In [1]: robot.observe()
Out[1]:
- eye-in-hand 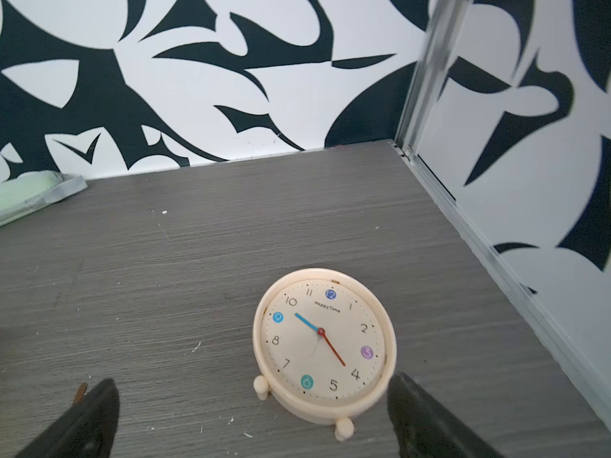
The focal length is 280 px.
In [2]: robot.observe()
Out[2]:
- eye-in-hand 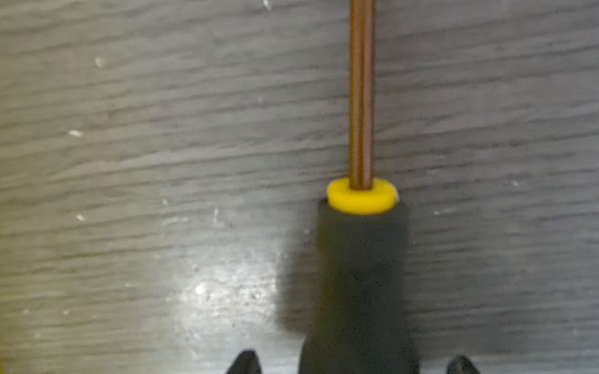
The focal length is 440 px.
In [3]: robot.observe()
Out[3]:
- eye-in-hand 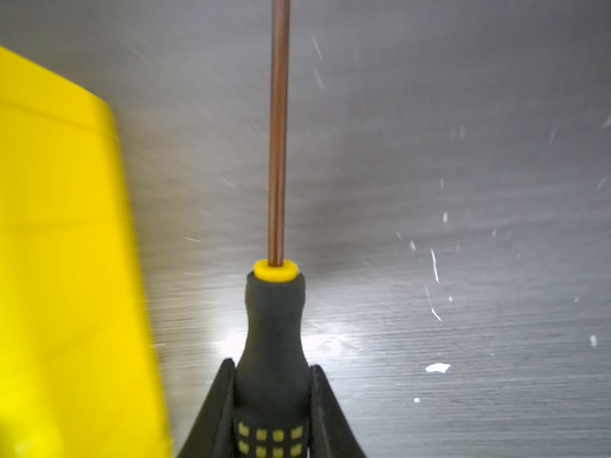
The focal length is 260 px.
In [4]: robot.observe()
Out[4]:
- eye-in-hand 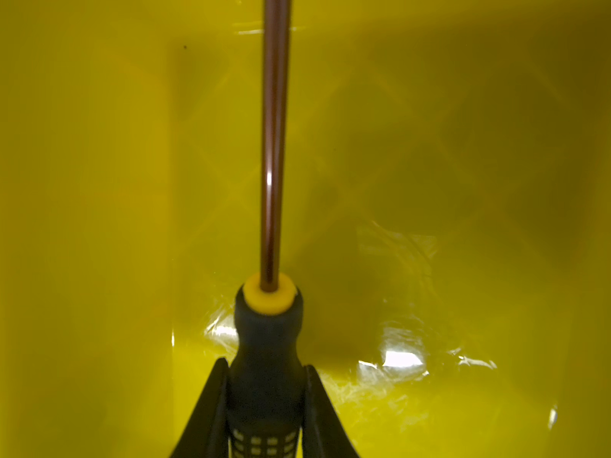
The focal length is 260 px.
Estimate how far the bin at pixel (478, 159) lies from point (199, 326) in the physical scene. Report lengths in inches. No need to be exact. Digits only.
5
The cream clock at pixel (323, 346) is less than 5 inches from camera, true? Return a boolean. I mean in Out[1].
false
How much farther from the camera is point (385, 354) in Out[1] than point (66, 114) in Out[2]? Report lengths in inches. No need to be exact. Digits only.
5
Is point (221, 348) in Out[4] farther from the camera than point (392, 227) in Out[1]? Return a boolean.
false
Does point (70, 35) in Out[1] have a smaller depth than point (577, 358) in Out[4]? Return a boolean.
false
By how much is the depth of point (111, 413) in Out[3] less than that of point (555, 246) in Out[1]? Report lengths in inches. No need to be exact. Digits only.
9
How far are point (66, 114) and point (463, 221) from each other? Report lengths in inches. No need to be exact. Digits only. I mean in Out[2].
3
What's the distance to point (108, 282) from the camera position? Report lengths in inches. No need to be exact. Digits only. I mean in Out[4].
3
